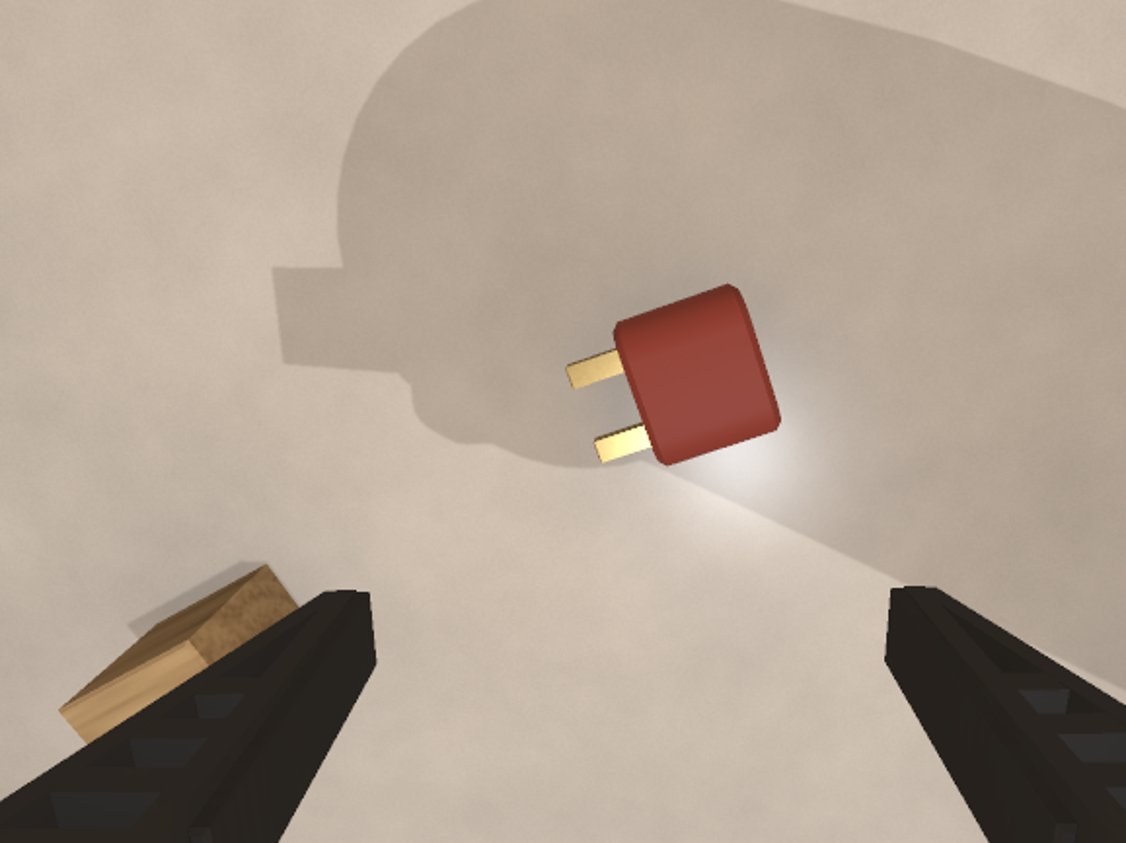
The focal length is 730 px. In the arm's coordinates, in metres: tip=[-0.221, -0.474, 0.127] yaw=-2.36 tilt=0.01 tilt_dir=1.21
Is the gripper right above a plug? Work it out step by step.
Plug: at (686, 378)
Going straight down, the gripper lands at: (631, 393)
Offset right in the picture ≈ 0.013 m
Offset up in the picture ≈ 0.009 m
Picture right, in the arm's axes = (cos(yaw), sin(yaw)) = (cos(-2.36), sin(-2.36)) = (-0.710, -0.704)
Picture up, in the arm's axes = (-sin(yaw), cos(yaw)) = (0.704, -0.710)
Move = offset right × picture right + offset up × picture up = 0.013 × (-0.710, -0.704) + 0.009 × (0.704, -0.710) = (-0.003, -0.016) m
Goal = tip + move = (-0.221, -0.474) + (-0.003, -0.016) = (-0.224, -0.490) m
Distance to move = √((-0.003)² + (-0.016)²) = 0.016 m
Lined up (within 0.02 m)? 0.016 < 0.02, so yes
